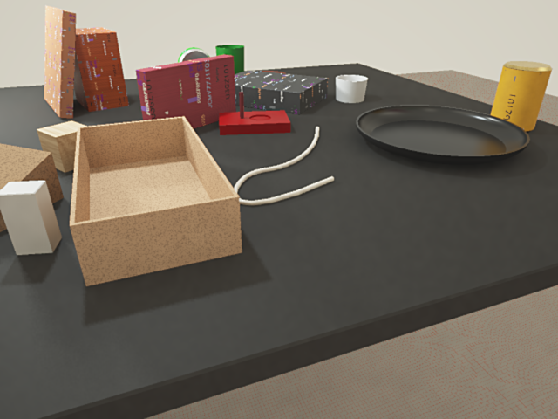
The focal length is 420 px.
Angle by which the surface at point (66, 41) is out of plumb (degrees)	1
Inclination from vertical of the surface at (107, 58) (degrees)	0
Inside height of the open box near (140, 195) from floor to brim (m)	0.058
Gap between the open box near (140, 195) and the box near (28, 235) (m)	0.024
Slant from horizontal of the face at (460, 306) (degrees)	90
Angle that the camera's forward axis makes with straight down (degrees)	61
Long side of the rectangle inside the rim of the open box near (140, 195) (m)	0.264
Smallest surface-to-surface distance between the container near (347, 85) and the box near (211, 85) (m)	0.241
